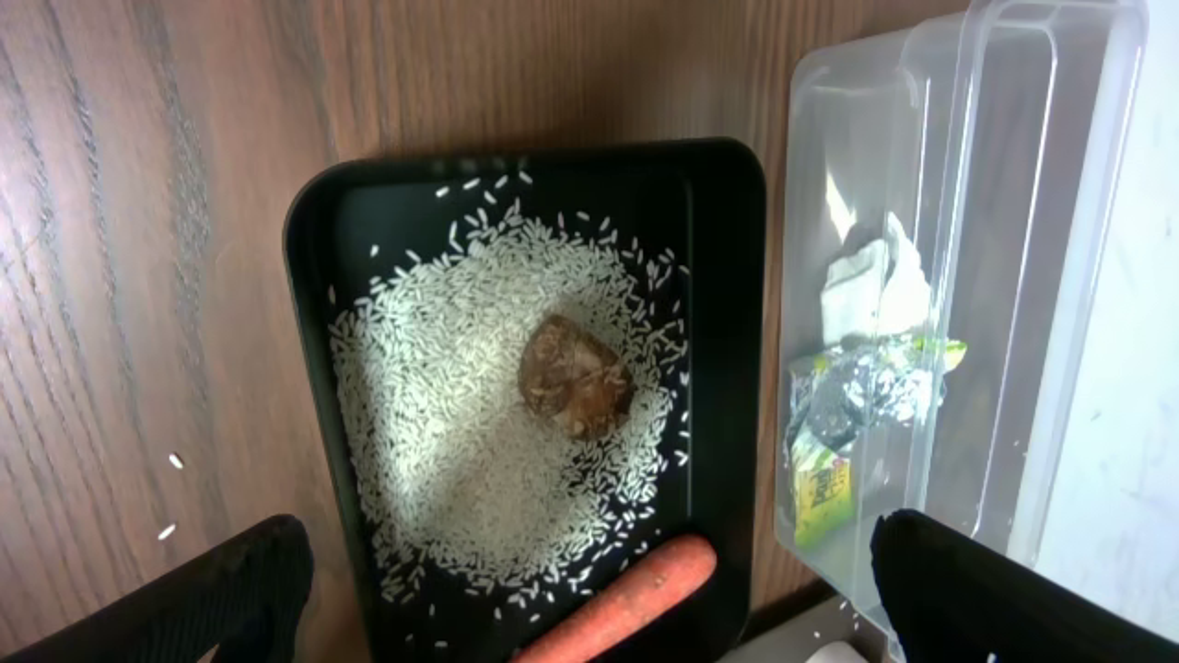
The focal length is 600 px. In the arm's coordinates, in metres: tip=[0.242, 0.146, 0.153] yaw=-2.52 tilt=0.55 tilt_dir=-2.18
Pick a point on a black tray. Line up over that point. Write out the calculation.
Black tray: pixel (325, 240)
Where the gripper would land: (381, 319)
Gap right in the picture ≈ -0.017 m
Gap up in the picture ≈ 0.032 m
Picture right, in the arm's axes = (cos(yaw), sin(yaw)) = (cos(-2.52), sin(-2.52)) = (-0.813, -0.582)
Picture up, in the arm's axes = (-sin(yaw), cos(yaw)) = (0.582, -0.813)
Move = gap right × picture right + gap up × picture up = -0.017 × (-0.813, -0.582) + 0.032 × (0.582, -0.813) = (0.032, -0.016) m
New position = tip + move = (0.242, 0.146) + (0.032, -0.016) = (0.274, 0.130) m
Length of the move = √(0.032² + (-0.016)²) = 0.036 m
Lined up before the move (within 0.02 m)? 0.036 ≥ 0.02, so no
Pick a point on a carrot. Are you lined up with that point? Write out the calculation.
Carrot: pixel (618, 599)
Where the gripper would land: (381, 319)
Gap right in the picture ≈ 0.101 m
Gap up in the picture ≈ -0.158 m
Picture right, in the arm's axes = (cos(yaw), sin(yaw)) = (cos(-2.52), sin(-2.52)) = (-0.813, -0.582)
Picture up, in the arm's axes = (-sin(yaw), cos(yaw)) = (0.582, -0.813)
Move = gap right × picture right + gap up × picture up = 0.101 × (-0.813, -0.582) + (-0.158) × (0.582, -0.813) = (-0.174, 0.070) m
New position = tip + move = (0.242, 0.146) + (-0.174, 0.070) = (0.068, 0.216) m
Length of the move = √((-0.174)² + 0.070²) = 0.188 m
Lined up (within 0.02 m)? 0.188 ≥ 0.02, so no
